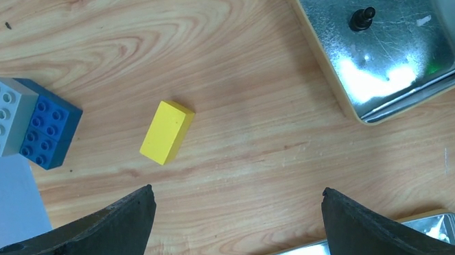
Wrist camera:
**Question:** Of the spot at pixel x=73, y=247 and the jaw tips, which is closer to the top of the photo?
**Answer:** The jaw tips.

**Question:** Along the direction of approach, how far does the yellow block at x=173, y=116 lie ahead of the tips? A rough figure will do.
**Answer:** 0.10m.

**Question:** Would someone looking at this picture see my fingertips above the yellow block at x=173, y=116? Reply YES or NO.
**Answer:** NO.

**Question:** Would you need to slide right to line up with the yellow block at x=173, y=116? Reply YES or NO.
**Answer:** NO.

